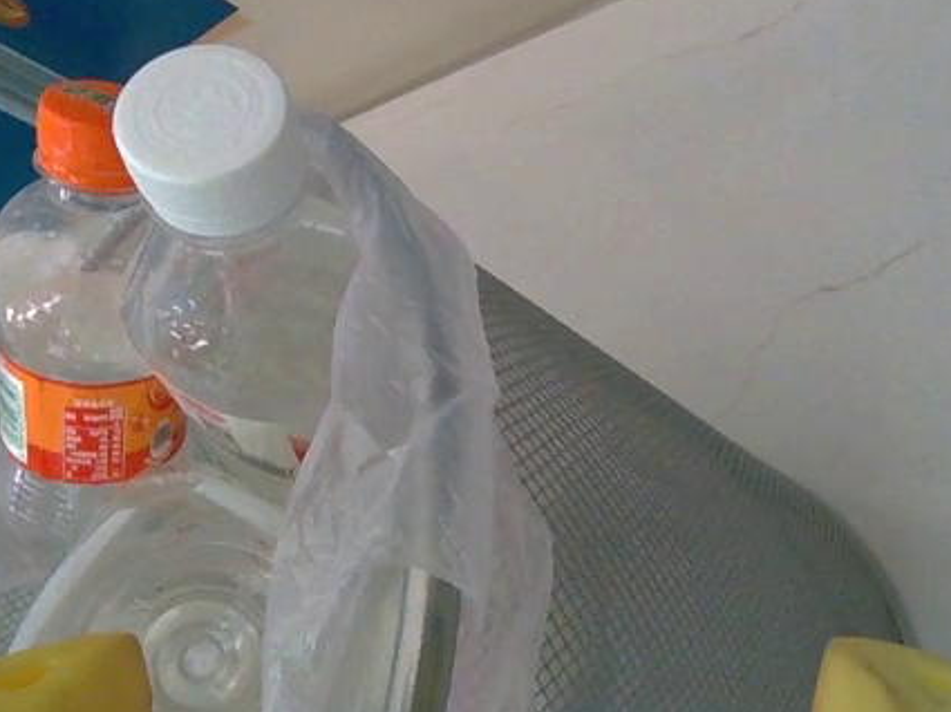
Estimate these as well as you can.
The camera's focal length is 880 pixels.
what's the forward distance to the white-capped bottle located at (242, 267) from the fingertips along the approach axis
About 4.1 in.
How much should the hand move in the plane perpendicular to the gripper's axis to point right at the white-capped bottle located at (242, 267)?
Go 2.0 in to the left and 0.3 in up.
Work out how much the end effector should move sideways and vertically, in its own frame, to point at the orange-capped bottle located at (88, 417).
To line the gripper up with the orange-capped bottle located at (88, 417) in its own frame, it should move 4.5 in to the left and 2.2 in down.
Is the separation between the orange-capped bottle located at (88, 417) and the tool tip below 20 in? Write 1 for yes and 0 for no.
1
